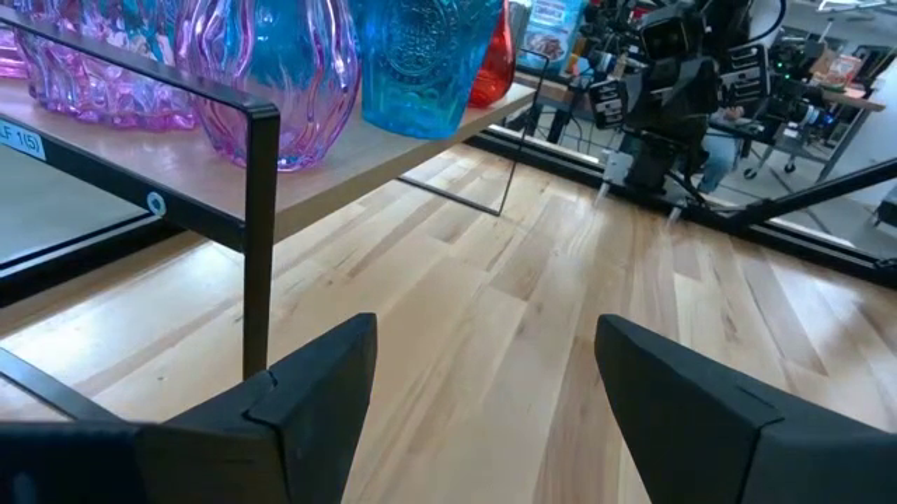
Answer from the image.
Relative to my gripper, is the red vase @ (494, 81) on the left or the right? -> right
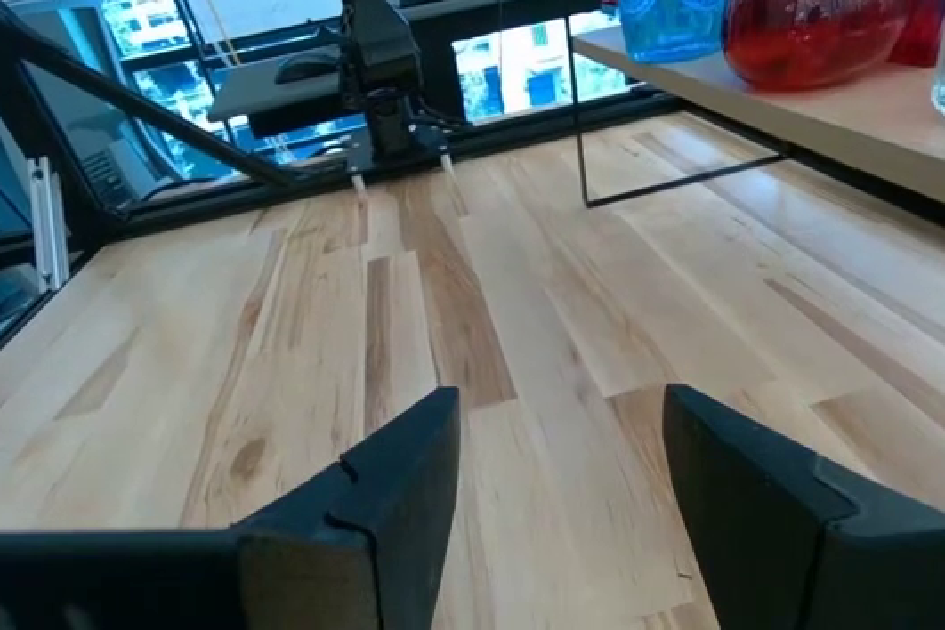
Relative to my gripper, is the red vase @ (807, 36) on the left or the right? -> right
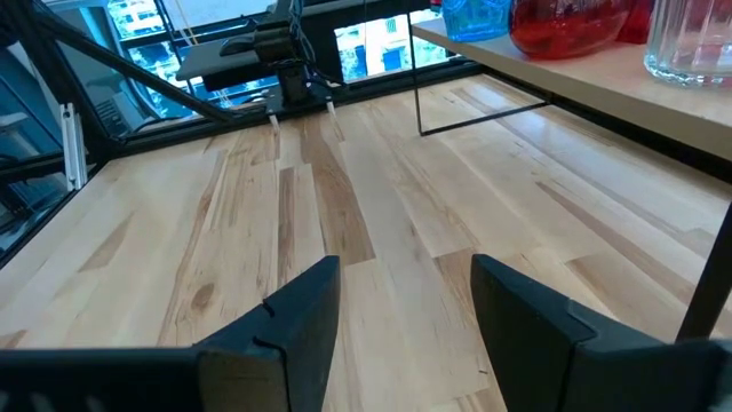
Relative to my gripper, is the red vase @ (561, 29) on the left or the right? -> right
